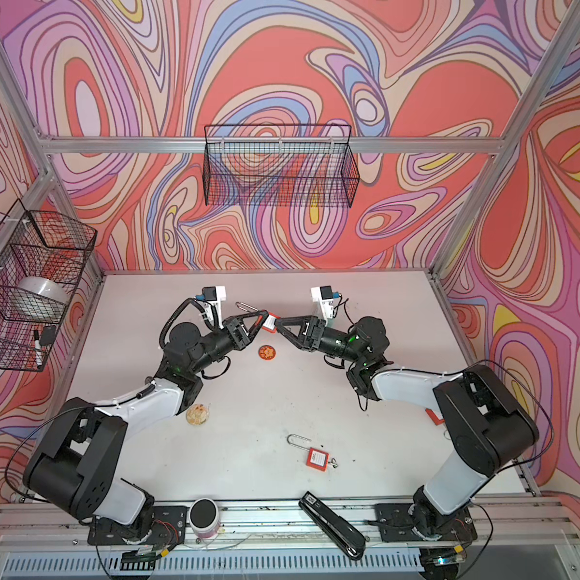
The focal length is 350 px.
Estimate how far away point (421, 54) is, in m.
0.808
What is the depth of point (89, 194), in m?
1.041
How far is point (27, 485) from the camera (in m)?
0.449
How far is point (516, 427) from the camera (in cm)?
48.6
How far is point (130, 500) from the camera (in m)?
0.611
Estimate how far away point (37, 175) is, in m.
0.934
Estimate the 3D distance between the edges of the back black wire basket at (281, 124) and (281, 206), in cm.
23.7
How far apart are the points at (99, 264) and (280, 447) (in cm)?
85.6
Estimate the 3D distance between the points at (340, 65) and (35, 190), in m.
0.804
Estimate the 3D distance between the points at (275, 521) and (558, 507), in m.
0.623
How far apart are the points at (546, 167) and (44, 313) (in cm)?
116.6
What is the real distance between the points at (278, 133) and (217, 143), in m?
0.167
